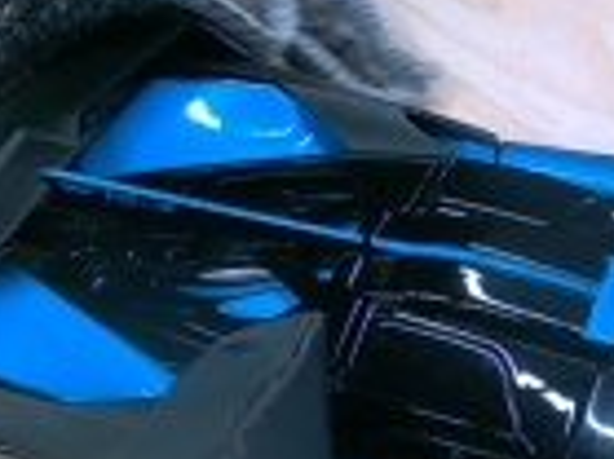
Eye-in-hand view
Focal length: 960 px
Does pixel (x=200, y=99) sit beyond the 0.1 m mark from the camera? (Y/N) Y
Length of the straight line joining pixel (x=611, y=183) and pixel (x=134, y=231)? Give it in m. 0.061 m
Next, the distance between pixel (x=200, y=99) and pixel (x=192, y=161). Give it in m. 0.010 m
